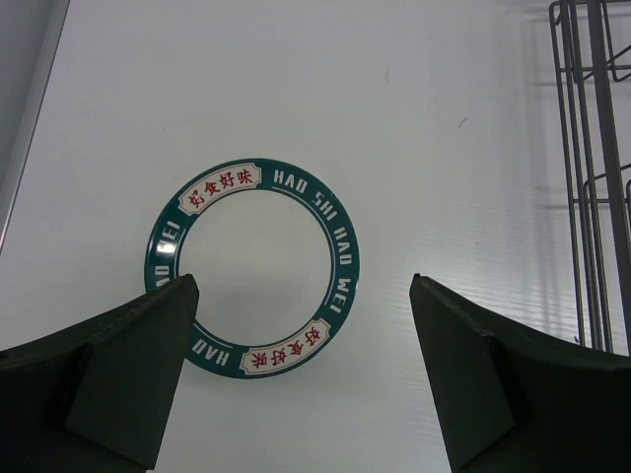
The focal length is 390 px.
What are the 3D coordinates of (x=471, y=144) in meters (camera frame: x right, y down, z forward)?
(0.131, -0.080, 0.330)

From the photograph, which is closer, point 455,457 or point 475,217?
point 455,457

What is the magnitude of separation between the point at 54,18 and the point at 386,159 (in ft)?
1.264

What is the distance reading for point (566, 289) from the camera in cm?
30.1

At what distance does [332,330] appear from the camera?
0.302m

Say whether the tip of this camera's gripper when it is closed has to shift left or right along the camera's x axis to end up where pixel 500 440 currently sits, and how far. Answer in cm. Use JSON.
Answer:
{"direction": "right", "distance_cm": 4.3}

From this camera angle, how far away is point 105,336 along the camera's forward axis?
8.7 cm

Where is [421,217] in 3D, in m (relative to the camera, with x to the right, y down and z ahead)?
(0.086, -0.017, 0.324)

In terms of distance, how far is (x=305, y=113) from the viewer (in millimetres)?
352

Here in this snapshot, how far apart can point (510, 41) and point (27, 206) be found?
1.562 ft

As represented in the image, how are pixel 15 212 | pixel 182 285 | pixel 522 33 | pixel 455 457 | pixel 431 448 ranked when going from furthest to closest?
pixel 15 212, pixel 522 33, pixel 431 448, pixel 182 285, pixel 455 457

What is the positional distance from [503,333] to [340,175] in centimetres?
26.3

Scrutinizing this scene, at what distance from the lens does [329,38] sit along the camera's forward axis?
36.4cm

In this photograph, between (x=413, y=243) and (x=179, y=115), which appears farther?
(x=179, y=115)

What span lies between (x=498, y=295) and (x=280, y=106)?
0.817ft

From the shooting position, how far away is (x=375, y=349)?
1.012 feet

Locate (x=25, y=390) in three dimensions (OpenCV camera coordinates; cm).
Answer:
(-4.8, 2.5, 6.3)

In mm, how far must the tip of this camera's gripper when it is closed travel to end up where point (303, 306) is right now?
172

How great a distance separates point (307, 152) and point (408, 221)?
0.355 ft

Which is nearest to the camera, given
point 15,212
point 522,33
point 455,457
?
point 455,457

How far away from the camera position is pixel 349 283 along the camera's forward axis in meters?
0.310

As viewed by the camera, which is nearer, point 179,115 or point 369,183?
point 369,183

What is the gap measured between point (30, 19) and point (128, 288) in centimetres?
32.0

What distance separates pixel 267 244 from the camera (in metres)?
0.330

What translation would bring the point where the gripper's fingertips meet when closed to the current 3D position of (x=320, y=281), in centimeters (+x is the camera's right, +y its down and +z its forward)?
(0.8, 1.8, 16.9)

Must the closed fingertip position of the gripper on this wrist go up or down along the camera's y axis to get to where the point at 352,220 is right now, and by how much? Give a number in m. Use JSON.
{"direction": "up", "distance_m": 0.033}

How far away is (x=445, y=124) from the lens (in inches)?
13.23
